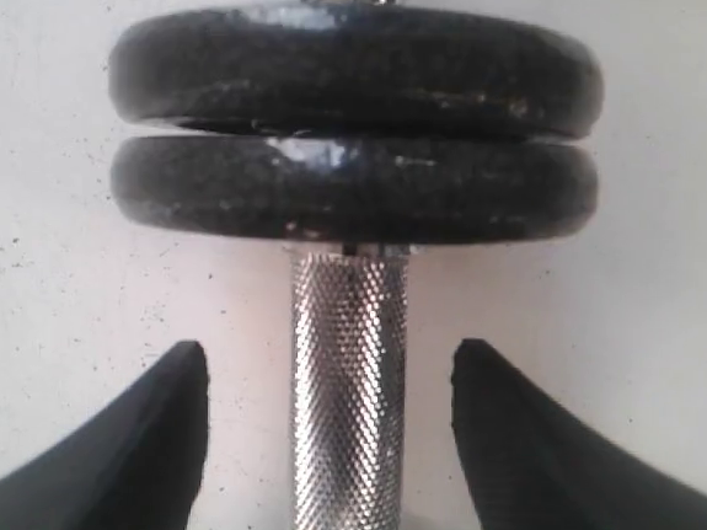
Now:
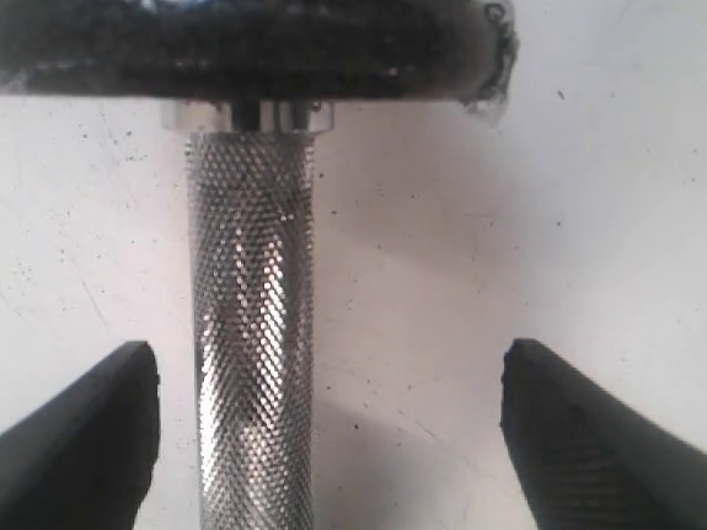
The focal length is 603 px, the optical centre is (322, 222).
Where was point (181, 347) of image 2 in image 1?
hidden
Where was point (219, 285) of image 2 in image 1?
moved
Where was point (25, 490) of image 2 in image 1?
on the gripper
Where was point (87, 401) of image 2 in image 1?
on the gripper
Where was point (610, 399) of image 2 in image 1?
on the gripper
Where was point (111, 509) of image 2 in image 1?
on the gripper
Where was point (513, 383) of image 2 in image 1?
on the gripper
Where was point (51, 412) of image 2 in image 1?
on the gripper
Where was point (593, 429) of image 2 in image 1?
on the gripper
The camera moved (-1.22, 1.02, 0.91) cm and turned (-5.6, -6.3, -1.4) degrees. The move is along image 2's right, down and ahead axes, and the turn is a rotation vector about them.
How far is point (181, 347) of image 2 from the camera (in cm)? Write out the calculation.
Match in image 1: hidden, so can't triangulate
Depth by eye ≈ 17.1 cm
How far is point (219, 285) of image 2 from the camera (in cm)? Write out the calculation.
Match in image 1: it moved, so can't triangulate
Depth by eye ≈ 11.3 cm
